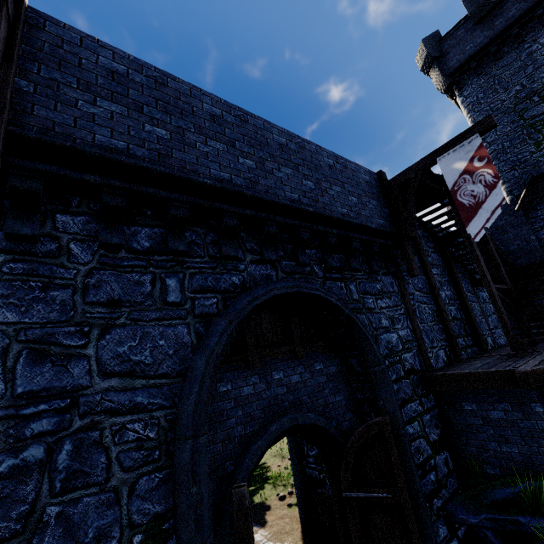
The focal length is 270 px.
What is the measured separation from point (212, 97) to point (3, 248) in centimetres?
491

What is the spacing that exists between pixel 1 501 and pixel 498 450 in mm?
9676

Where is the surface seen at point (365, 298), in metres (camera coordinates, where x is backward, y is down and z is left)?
(-7.71, 0.76, -2.66)

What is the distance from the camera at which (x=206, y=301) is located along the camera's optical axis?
482 centimetres

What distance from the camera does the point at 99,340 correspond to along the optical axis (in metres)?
3.70

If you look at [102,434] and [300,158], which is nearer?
[102,434]

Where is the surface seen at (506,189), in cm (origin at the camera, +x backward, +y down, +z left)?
(-1517, -458, -1306)

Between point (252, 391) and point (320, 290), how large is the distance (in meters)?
2.67

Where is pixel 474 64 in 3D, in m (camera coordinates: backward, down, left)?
(-16.31, -12.46, -12.16)

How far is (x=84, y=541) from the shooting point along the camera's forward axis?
2.99 m

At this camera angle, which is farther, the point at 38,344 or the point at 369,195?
the point at 369,195

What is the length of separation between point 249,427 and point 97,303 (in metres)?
3.75

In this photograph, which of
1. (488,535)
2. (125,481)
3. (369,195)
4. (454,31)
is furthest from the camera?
(454,31)

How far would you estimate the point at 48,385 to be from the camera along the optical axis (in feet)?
10.7

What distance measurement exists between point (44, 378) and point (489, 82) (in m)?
23.5

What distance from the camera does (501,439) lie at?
269 inches

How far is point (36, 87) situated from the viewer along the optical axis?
3885mm

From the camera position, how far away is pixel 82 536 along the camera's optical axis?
9.82 feet

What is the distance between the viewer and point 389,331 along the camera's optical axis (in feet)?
25.7

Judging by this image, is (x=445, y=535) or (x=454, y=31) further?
(x=454, y=31)

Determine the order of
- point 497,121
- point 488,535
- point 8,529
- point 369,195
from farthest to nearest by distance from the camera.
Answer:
point 497,121 → point 369,195 → point 488,535 → point 8,529

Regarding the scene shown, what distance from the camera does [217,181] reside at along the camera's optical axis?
5.28 m

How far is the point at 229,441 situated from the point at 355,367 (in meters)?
3.89
